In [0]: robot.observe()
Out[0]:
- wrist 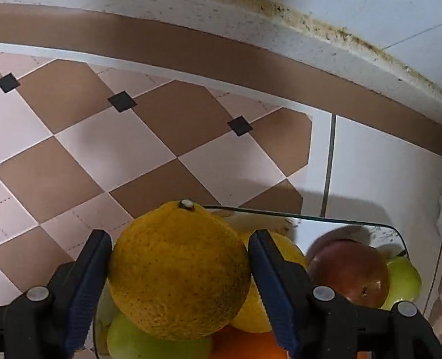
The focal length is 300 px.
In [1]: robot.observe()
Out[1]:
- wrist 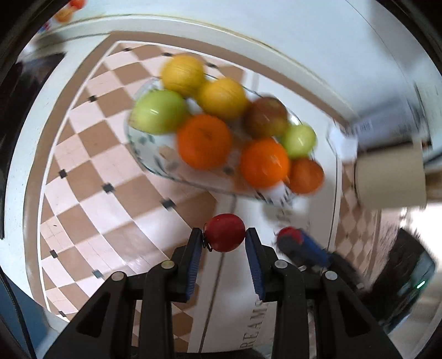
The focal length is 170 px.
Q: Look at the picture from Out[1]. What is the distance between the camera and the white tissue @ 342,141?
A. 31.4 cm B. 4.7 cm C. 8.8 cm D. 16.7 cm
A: A.
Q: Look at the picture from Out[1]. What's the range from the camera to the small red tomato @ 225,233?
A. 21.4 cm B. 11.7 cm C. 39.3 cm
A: B.
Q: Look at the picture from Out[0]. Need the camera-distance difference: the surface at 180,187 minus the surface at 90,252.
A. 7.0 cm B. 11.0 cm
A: B.
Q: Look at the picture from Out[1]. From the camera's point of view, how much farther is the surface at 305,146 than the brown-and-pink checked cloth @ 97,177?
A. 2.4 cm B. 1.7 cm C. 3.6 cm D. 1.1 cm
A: C.
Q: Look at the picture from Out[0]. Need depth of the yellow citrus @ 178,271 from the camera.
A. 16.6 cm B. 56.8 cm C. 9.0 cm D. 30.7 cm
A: C.
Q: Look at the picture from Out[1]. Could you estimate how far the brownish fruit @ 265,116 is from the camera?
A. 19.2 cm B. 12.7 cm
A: A.
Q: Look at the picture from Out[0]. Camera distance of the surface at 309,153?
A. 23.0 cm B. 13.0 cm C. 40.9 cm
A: A.
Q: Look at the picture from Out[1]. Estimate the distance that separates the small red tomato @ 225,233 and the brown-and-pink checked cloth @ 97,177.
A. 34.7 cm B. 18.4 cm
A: B.
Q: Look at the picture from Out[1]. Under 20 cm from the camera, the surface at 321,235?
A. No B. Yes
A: A.
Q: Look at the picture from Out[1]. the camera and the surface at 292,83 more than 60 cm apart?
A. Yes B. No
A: B.
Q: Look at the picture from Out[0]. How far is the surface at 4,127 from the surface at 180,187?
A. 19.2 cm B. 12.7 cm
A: B.
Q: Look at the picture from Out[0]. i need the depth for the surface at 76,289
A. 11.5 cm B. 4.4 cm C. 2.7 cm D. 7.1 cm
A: D.
